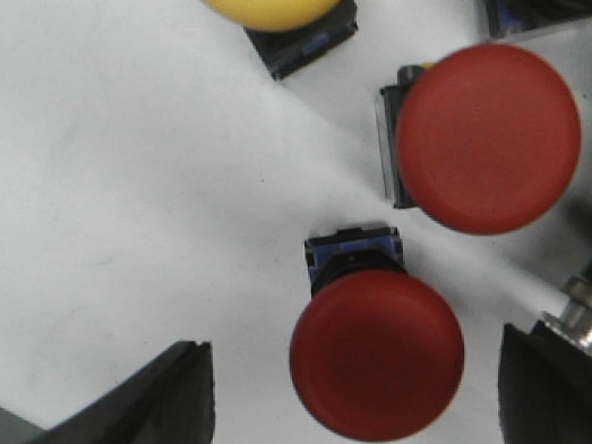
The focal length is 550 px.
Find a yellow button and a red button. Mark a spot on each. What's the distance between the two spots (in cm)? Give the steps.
Yellow button: at (277, 22), depth ≈ 10.8 cm
Red button: at (378, 353), depth ≈ 11.9 cm
Difference across the image ≈ 6.9 cm
Depth difference = 11.9 − 10.8 = 1.1 cm
Straight-line distance = √(difference across the image² + depth difference²) = √(6.9² + 1.1²) = 7.0 cm
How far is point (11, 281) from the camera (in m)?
0.186
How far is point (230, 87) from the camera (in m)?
0.180
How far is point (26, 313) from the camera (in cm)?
18.8
